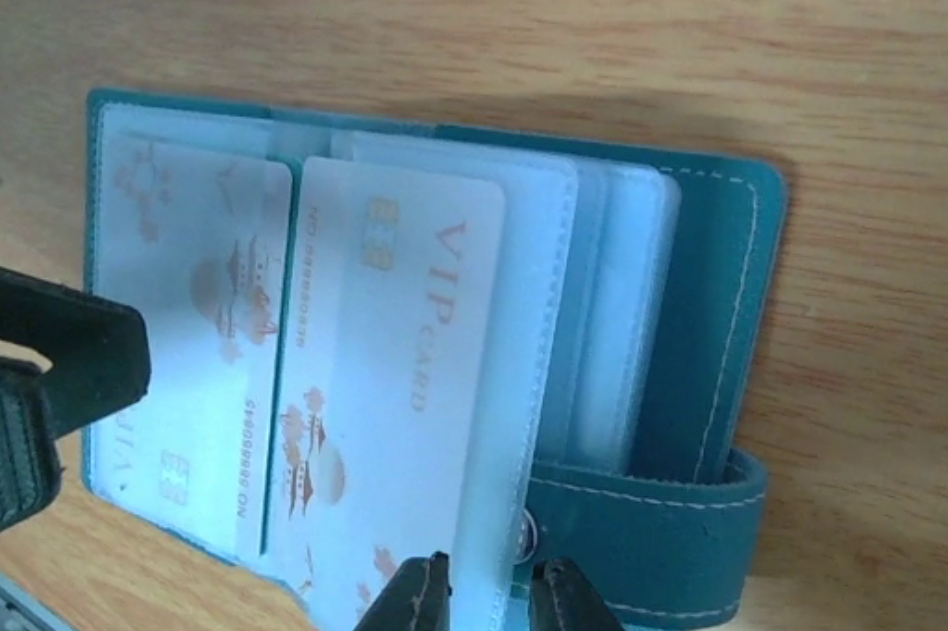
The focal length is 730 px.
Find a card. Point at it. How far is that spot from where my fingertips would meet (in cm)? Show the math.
Where the fingertips would meet: pixel (488, 597), depth ~ 9.5 cm
Card: pixel (189, 224), depth ~ 15.0 cm
Ahead = object depth - fingertip depth = 15.0 - 9.5 = 5.5 cm
Right of the fingertips ~ -6.1 cm
Down from the fingertips ~ -5.7 cm
Straight-line distance = sqrt(ahead**2 + right**2 + down**2) = sqrt(5.5**2 + (-6.1)**2 + (-5.7)**2) = 10.0 cm
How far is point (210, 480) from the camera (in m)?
0.16
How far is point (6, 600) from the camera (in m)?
0.27
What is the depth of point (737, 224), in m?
0.10
